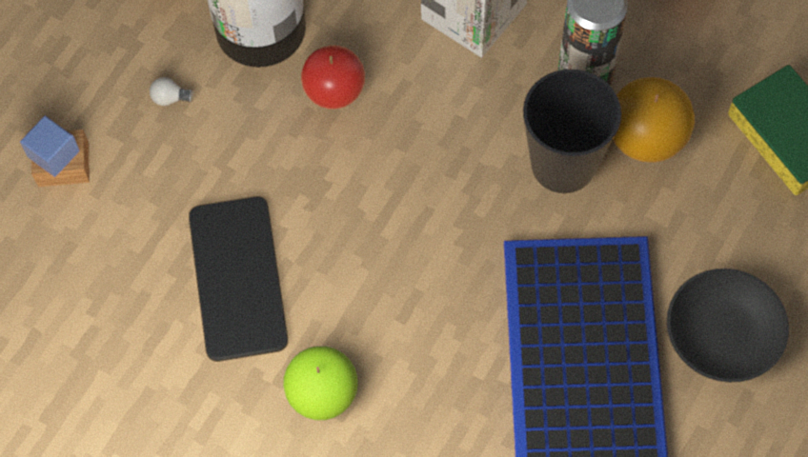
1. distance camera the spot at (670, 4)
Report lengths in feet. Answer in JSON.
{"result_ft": 5.4}
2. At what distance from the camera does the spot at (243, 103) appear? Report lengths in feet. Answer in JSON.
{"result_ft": 5.3}
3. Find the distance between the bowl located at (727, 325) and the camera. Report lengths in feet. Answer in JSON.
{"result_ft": 4.9}
